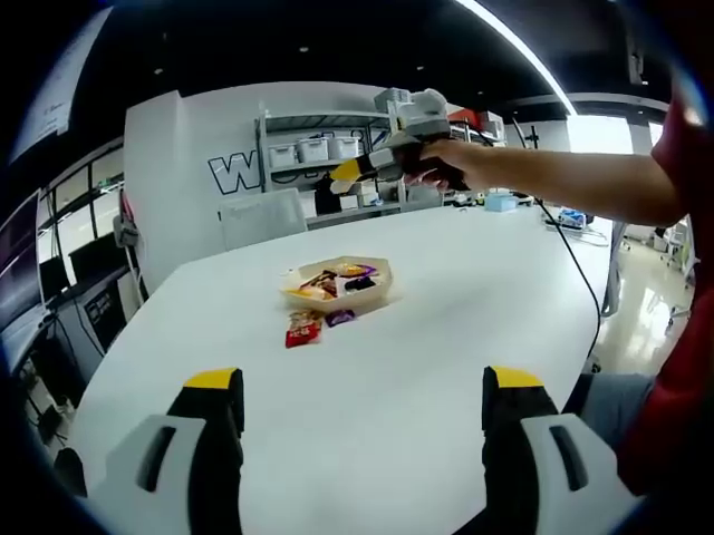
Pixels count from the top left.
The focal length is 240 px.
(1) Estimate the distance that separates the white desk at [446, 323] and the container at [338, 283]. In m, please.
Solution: approx 0.188 meters
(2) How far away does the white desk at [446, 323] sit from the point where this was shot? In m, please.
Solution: About 0.291 meters.
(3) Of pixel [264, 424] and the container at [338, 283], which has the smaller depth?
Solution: Pretty sure it's pixel [264, 424].
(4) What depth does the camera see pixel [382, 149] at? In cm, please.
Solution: Maybe 28.7 centimeters.
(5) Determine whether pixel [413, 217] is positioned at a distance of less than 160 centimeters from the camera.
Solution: yep
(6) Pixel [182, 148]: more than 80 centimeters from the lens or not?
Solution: yep
